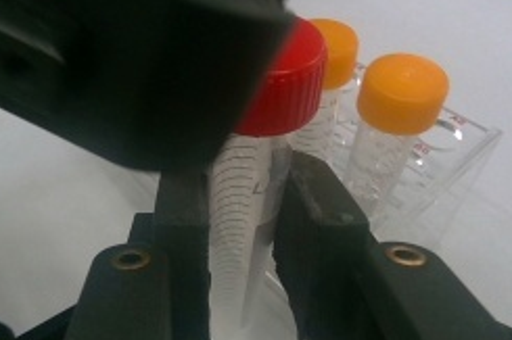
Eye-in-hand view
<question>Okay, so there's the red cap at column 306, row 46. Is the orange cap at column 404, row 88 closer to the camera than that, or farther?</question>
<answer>farther</answer>
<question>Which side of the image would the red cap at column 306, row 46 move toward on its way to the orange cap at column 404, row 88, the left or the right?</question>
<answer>right</answer>
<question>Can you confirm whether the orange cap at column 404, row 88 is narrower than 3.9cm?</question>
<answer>Yes.</answer>
